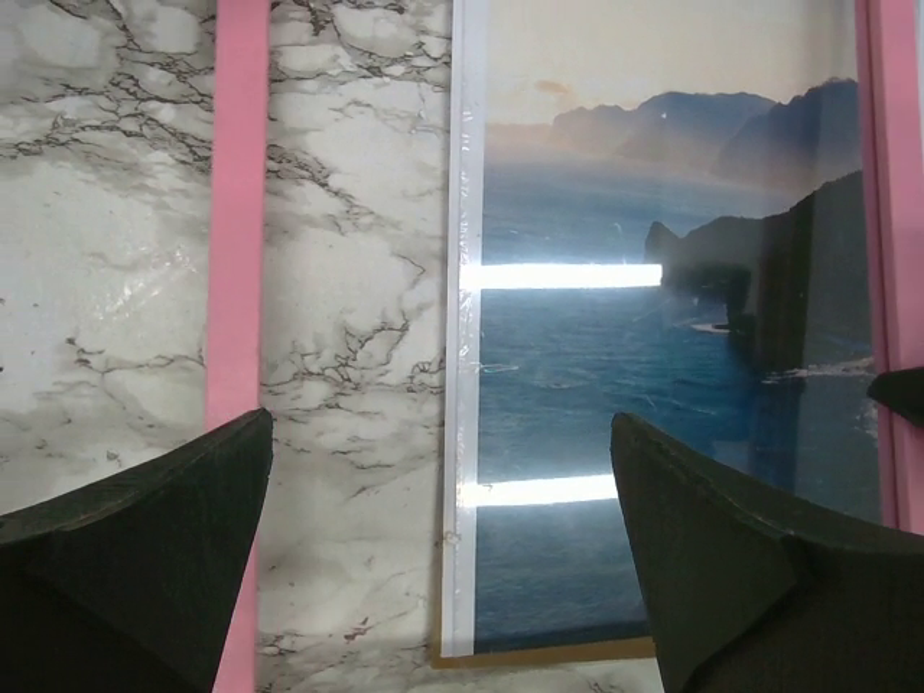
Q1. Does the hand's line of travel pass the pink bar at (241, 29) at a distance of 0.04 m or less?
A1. no

